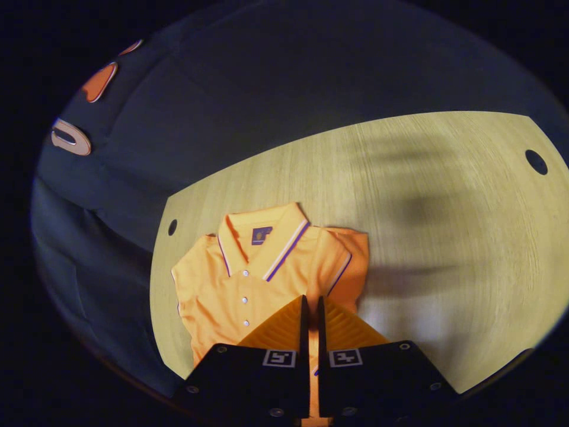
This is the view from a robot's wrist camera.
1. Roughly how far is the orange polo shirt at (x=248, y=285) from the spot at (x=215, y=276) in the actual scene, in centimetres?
Somewhere around 7.6 cm.
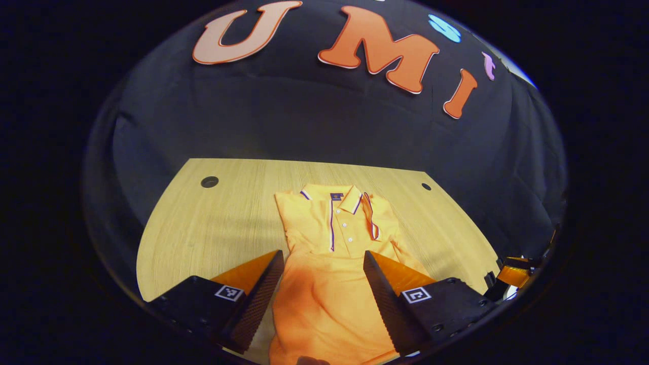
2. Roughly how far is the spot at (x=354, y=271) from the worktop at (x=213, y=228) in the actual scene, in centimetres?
Somewhere around 31.5 cm.
